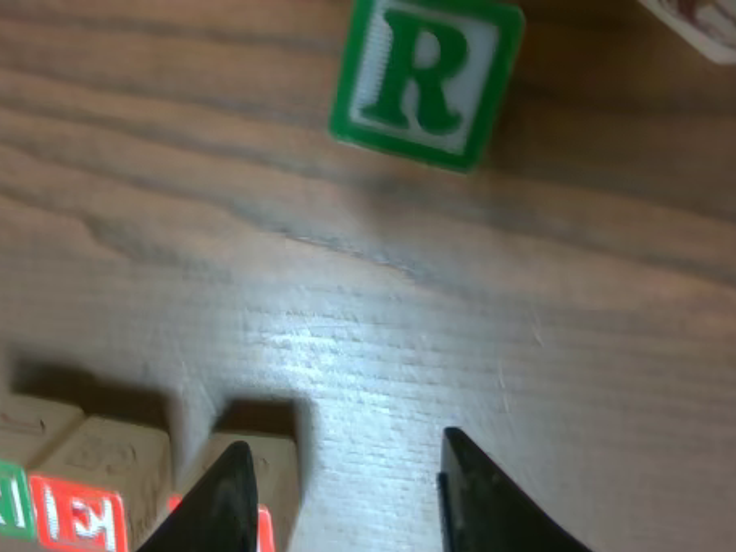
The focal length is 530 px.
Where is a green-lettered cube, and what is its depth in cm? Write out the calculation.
Pixel: (431, 47)
Edge pixels: (345, 53), (502, 93)
Apparent size = √((502 - 345)² + (93 - 53)²) = 162 px
True size ≈ 2.9 cm
Distance from the camera = focal length · true size / apparent size = 530 · 2.9 / 162 = 9.5 cm
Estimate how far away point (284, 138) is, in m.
0.13
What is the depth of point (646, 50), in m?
0.11
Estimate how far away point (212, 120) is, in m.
0.14
